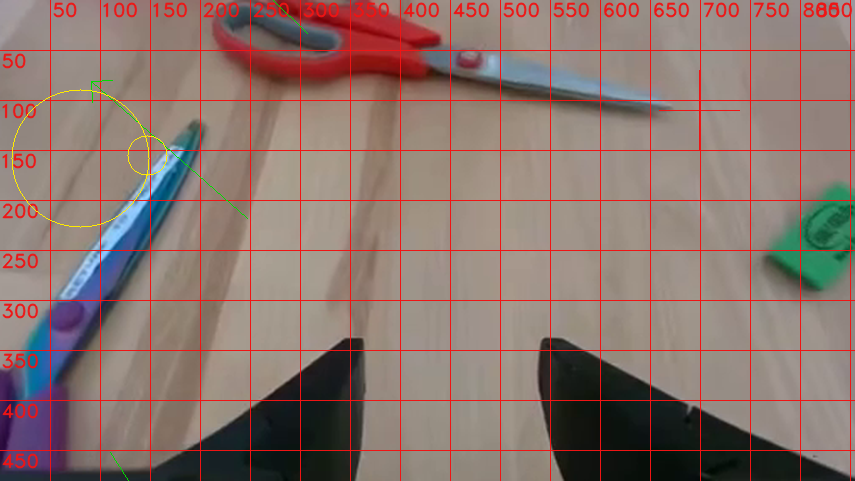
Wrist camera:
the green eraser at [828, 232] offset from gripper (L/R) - right: 12.8 centimetres
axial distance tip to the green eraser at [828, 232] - 7.0 centimetres
